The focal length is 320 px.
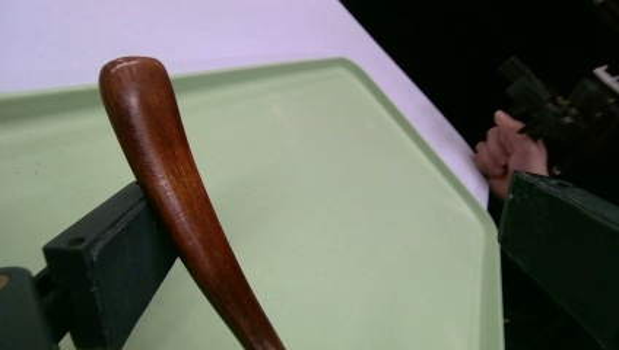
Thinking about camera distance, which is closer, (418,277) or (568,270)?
(568,270)

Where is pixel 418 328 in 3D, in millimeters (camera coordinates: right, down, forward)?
(69, 97, 199)

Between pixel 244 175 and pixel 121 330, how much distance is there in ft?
0.41

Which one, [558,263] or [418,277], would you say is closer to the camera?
[558,263]

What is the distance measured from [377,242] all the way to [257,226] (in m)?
0.10

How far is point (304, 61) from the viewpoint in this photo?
11.51 inches

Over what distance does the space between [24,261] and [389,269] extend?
18.8 centimetres

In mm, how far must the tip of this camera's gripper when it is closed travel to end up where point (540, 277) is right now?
63

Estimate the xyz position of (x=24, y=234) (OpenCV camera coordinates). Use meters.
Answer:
(-0.095, 0.019, 0.104)

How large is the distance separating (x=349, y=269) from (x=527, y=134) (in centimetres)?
38.4

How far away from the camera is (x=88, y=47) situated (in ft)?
0.54

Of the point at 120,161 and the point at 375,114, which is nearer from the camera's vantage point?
the point at 120,161

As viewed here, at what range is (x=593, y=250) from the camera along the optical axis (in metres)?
0.07

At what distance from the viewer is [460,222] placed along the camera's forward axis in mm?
334

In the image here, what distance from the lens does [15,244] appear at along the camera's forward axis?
0.10m

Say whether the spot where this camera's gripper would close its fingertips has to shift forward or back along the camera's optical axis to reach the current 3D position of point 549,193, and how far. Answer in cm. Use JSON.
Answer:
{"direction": "back", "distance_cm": 3.7}

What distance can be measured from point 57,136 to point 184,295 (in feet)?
0.27

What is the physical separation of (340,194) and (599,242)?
16.8 centimetres

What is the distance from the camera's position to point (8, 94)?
115mm

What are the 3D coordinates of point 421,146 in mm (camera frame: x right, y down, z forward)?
(131, -34, 373)

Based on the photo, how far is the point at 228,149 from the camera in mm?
184

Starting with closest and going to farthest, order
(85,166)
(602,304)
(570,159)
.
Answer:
1. (602,304)
2. (85,166)
3. (570,159)

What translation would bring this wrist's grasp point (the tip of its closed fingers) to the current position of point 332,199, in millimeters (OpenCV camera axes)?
(6, 14, 108)

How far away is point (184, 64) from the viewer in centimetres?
20.6

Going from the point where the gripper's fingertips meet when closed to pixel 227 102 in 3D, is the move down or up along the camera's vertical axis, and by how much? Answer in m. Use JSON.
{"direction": "up", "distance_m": 0.049}

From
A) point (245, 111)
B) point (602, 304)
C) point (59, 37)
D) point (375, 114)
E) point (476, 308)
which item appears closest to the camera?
point (602, 304)

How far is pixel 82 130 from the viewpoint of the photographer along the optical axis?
135 mm
